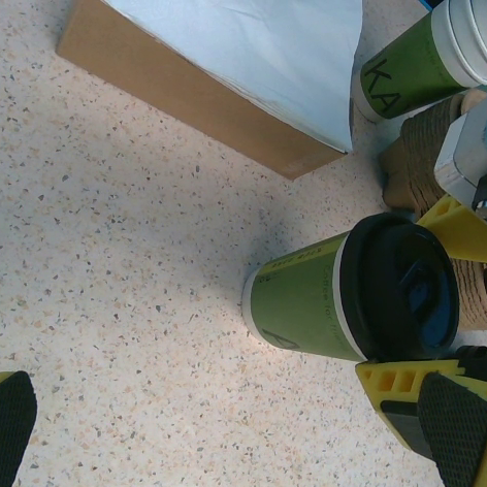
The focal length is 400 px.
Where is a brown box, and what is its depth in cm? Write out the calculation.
Pixel: (191, 98)
Endpoints: (67, 20), (315, 169)
Apparent span = sqrt((315 - 67)**2 + (169 - 20)**2) = 289 px
Physical span ~ 20.1 cm
Depth = focal length * physical span / apparent span = 400 * 20.1 / 289 = 27.8 cm
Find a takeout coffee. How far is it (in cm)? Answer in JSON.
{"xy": [298, 300], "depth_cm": 23.2}
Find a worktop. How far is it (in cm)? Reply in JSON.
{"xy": [46, 205], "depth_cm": 22.7}
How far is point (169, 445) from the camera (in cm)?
24.1
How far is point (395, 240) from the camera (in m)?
0.204
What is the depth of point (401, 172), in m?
0.399
